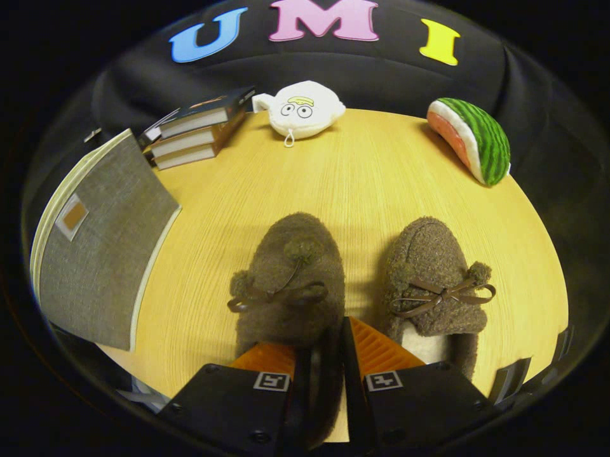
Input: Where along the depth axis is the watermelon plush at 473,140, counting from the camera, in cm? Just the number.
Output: 25.2
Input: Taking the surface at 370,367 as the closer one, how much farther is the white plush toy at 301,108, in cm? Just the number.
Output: 26.4
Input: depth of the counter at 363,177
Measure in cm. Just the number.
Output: 30.6
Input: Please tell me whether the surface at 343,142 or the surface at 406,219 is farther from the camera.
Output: surface at 343,142
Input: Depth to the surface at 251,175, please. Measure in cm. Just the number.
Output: 33.6
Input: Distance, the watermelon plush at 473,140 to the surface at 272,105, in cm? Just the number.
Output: 40.2
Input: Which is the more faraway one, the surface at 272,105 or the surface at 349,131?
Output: surface at 349,131
